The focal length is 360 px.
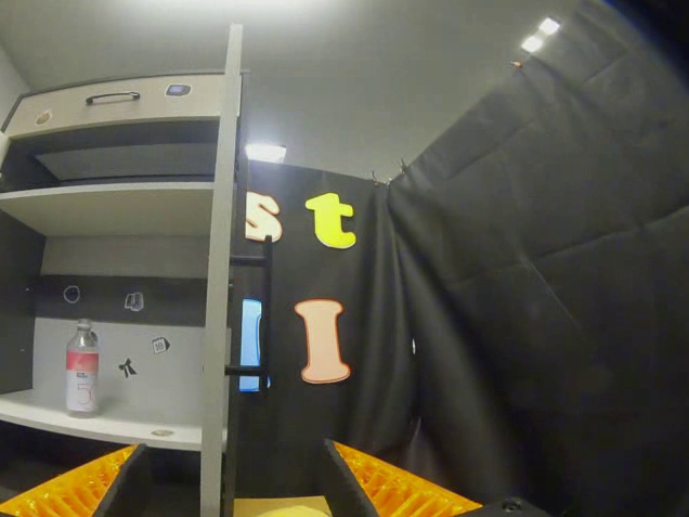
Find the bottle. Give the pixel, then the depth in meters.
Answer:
(82, 366), 0.436 meters

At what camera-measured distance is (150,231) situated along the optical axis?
69.8 centimetres

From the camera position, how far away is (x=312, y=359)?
1.041 metres

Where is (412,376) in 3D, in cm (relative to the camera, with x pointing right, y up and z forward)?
(25.3, -43.9, 111.1)

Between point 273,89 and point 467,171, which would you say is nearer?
point 467,171

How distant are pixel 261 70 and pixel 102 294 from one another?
1482mm

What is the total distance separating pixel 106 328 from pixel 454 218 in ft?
3.436

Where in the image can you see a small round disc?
(161, 433)

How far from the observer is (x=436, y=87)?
172.5 cm

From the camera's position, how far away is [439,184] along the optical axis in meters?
1.154

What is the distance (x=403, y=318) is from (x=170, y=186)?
926 millimetres

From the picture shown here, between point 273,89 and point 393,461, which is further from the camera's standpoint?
point 273,89

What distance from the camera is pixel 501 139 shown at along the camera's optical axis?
0.881m

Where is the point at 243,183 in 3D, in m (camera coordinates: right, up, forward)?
(-0.154, 0.138, 0.523)

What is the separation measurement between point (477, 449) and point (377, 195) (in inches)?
44.63

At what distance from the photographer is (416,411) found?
3.507 ft

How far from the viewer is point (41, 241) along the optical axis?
59.9 cm

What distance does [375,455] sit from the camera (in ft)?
3.251

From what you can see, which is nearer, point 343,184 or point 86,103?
point 86,103
